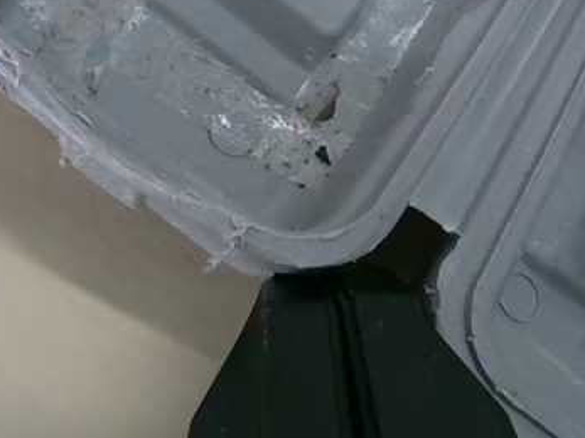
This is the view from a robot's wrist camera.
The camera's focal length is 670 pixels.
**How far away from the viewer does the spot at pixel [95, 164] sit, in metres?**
~0.079 m

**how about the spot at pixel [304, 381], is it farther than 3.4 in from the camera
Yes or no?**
No

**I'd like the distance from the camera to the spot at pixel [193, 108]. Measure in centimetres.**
~9.7 cm

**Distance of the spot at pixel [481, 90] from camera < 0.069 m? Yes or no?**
No

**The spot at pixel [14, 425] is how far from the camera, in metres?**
~0.092 m

